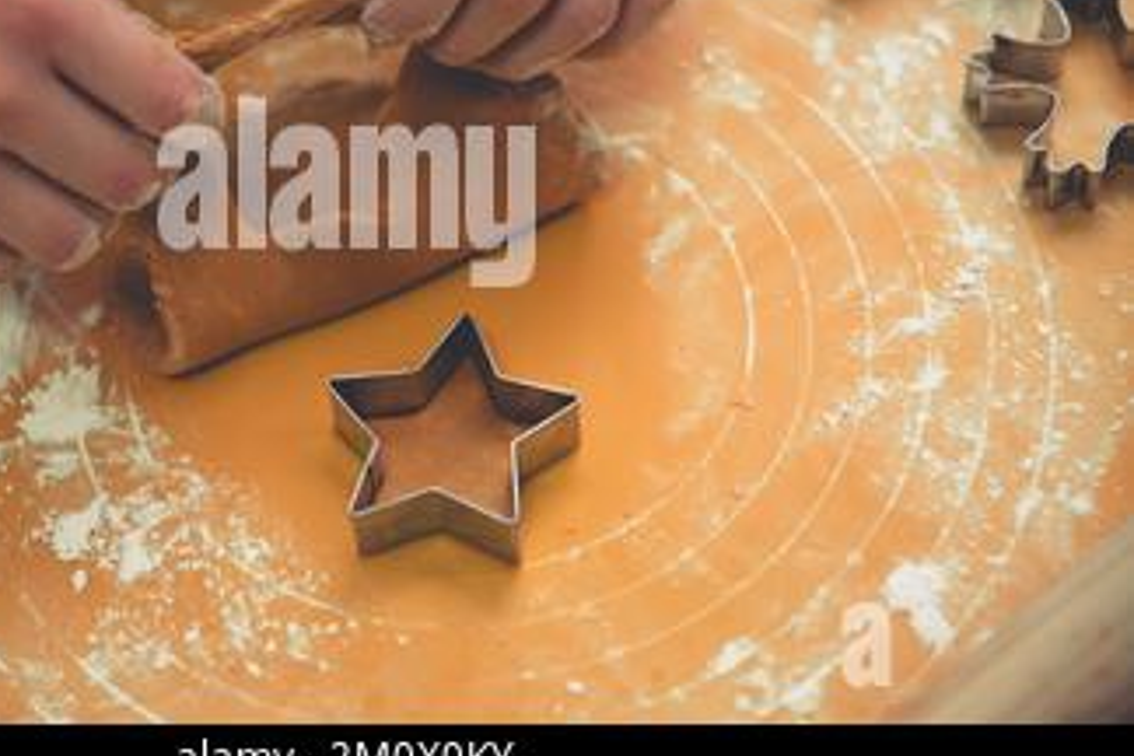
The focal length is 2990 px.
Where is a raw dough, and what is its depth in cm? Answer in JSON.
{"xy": [334, 99], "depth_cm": 80.3}
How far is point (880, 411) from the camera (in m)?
0.773
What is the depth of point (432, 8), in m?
0.742
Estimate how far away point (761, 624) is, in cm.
74.1
